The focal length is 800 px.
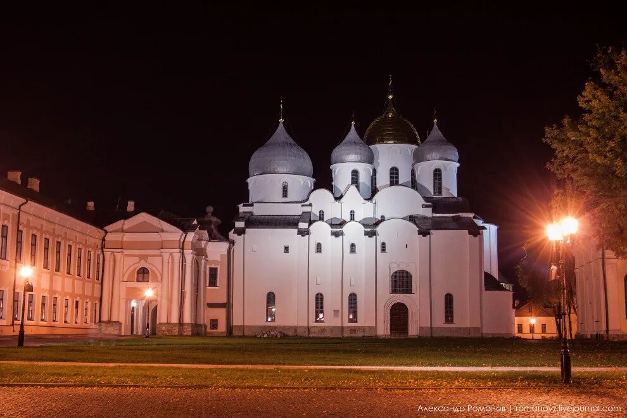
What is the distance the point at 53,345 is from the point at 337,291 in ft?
111

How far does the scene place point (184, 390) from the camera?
1841cm

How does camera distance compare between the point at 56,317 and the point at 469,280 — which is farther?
the point at 469,280

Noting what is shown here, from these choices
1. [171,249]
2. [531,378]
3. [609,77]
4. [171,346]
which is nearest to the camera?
[531,378]

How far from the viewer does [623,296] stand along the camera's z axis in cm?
5094

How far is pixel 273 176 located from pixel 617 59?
45.3 meters

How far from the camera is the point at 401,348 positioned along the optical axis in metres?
39.3

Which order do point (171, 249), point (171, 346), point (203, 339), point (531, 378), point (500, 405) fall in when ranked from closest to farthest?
point (500, 405), point (531, 378), point (171, 346), point (203, 339), point (171, 249)

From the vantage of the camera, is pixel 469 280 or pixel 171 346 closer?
pixel 171 346

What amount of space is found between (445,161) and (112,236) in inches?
1162

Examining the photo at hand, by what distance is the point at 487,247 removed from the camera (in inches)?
2832

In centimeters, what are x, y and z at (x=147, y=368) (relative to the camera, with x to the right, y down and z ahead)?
(-475, 459, 2291)

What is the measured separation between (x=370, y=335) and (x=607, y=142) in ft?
131

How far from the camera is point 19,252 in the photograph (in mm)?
46656

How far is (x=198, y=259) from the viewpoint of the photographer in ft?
209

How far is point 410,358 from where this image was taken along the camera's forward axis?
29.5 metres

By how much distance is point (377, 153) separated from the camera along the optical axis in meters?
73.1

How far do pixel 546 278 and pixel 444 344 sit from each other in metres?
26.5

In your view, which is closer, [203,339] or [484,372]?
[484,372]

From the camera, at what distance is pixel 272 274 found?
217ft

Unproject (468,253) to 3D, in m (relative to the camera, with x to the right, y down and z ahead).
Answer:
(12.61, 3.64, 65.06)

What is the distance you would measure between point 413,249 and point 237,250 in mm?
14493

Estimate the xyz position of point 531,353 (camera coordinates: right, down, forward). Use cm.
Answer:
(923, 609, 3378)
